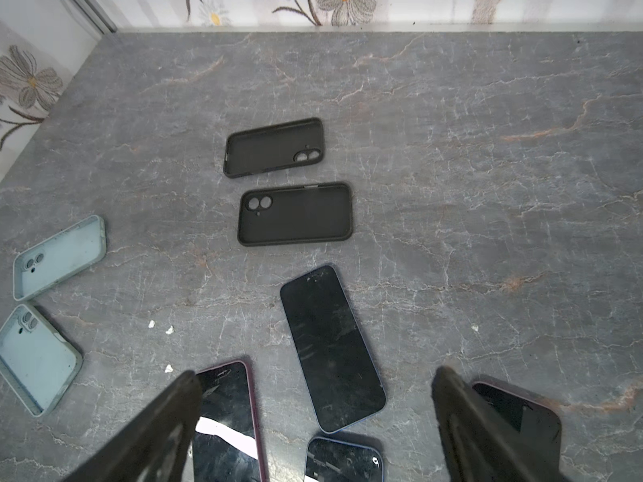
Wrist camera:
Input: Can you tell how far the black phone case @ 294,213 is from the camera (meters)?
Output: The depth is 0.358 m.
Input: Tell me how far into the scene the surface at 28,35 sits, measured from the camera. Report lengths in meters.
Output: Maybe 0.527 m.
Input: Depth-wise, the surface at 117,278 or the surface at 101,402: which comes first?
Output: The surface at 101,402.
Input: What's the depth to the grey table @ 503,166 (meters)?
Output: Estimated at 0.324 m.
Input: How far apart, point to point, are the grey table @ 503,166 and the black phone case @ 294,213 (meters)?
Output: That's roughly 0.256 m.
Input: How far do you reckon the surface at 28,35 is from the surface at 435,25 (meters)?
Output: Straight line: 0.790 m.
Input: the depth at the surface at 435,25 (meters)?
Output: 0.440 m.
